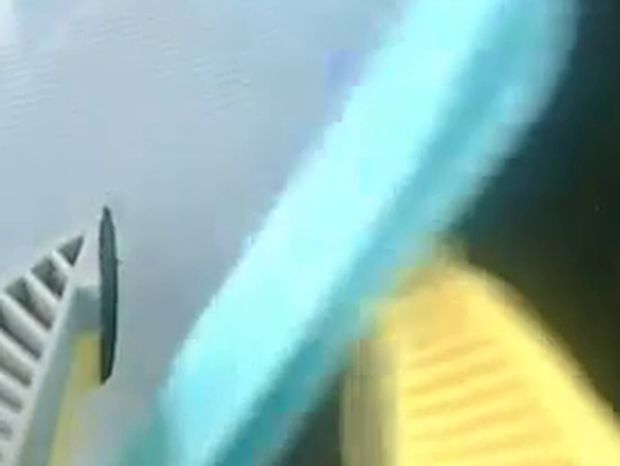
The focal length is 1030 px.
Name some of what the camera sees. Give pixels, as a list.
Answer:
- clear pouch [186, 32]

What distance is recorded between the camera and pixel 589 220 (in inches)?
9.07

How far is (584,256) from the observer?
228 millimetres

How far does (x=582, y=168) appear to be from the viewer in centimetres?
23.4

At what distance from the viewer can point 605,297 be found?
225 millimetres

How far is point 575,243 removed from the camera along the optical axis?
0.750 ft
